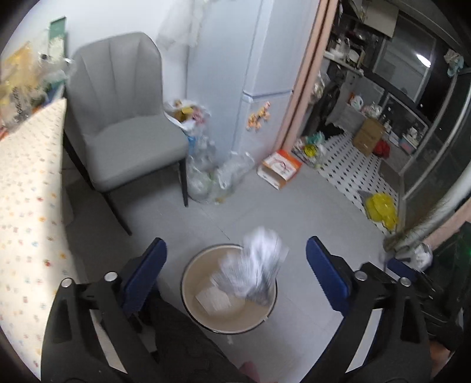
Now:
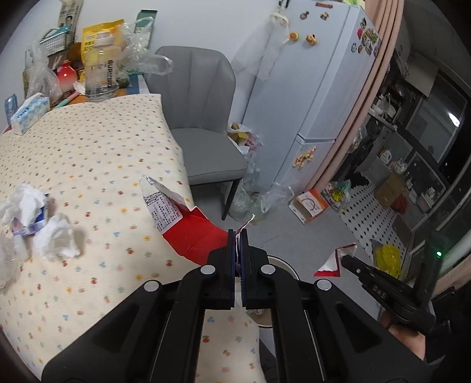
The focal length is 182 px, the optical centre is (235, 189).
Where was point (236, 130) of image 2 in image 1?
[179, 107]
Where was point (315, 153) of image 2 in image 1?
[270, 109]
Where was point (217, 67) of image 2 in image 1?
[139, 48]
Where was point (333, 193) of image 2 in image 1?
[306, 149]
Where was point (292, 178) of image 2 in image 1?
[253, 142]
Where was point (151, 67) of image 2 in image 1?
[57, 74]
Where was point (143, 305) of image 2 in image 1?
on the gripper
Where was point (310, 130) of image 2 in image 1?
[255, 84]
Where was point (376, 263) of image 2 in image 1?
[369, 216]
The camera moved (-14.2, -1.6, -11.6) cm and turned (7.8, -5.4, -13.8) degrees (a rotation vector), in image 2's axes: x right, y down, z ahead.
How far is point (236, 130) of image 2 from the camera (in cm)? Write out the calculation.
Match in image 1: (179, 107)
Lens distortion: too large to triangulate
Depth by eye ≈ 118.3 cm
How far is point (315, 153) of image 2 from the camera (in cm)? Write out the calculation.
Match in image 1: (270, 109)
Lens distortion: too large to triangulate
Depth by eye ≈ 109.9 cm
